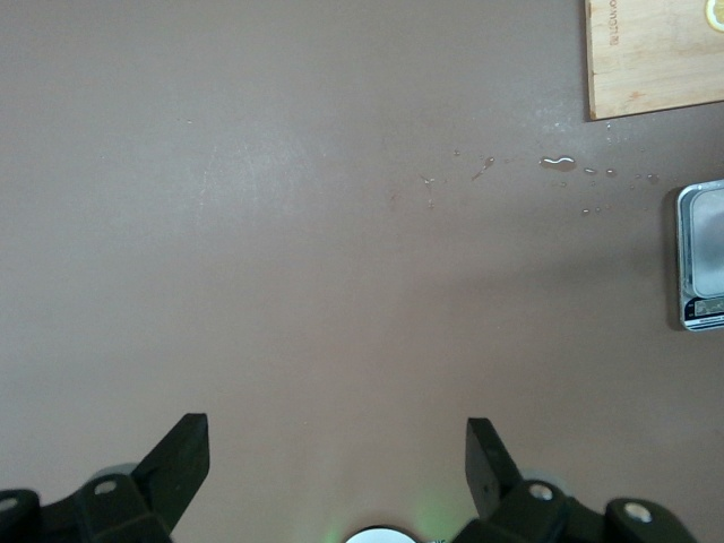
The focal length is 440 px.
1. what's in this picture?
a mostly bare greyish surface with some water drops, part of a wooden board in the top right corner, a small silver digital scale at the right edge, and black gripper fingers at the bottom.
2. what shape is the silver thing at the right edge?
rectangular with rounded corners
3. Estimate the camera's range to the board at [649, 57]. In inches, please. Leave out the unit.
21.3
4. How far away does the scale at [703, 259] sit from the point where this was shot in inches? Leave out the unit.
22.4
